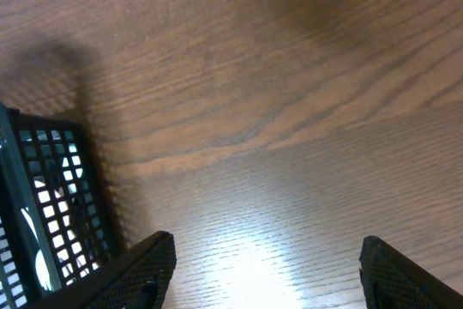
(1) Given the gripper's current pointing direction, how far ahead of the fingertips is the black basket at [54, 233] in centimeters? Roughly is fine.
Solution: 9
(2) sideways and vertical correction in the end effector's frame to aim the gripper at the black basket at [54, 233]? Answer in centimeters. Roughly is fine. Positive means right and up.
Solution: -16, -7
